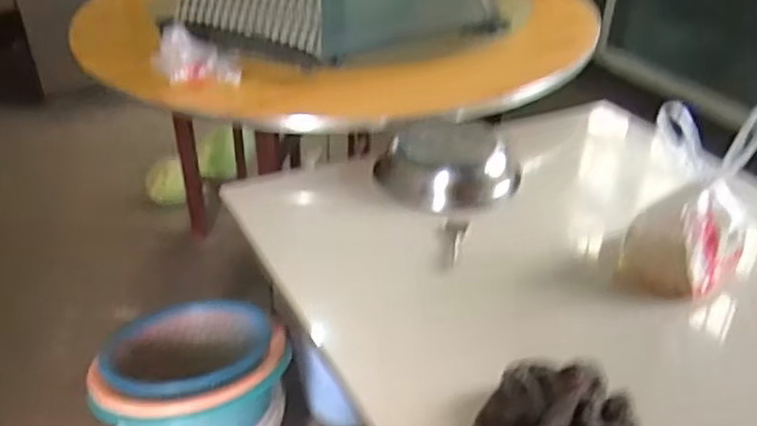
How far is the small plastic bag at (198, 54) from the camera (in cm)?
125.7
